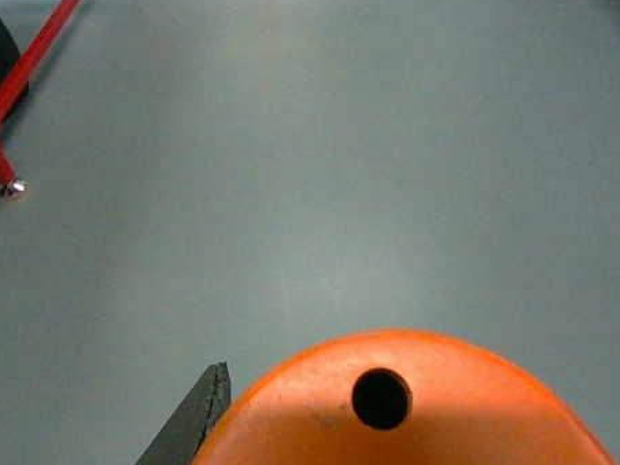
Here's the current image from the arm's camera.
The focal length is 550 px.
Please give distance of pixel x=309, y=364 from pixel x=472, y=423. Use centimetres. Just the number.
2.2
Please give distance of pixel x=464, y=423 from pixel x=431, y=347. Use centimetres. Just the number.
1.0
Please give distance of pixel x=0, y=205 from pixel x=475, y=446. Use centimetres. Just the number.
177.0
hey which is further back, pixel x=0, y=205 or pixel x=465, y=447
pixel x=0, y=205
